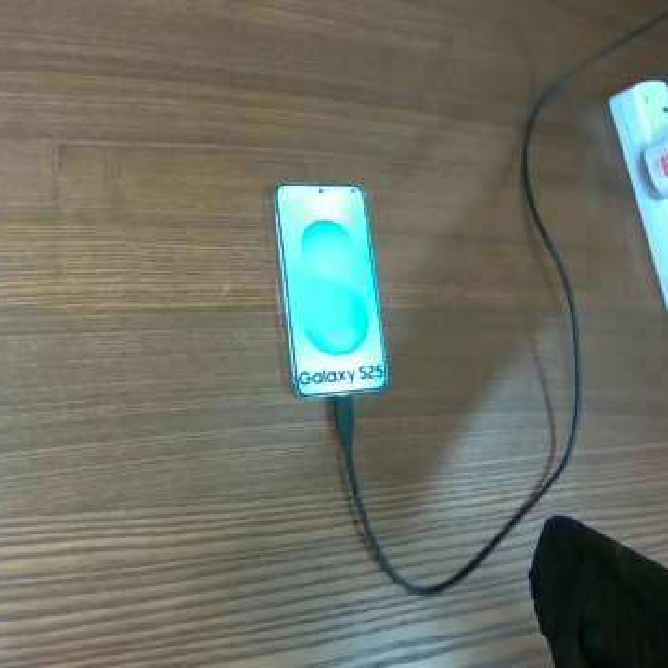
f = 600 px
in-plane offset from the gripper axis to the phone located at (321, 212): 52mm to the right, 35mm down
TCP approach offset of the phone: 343mm
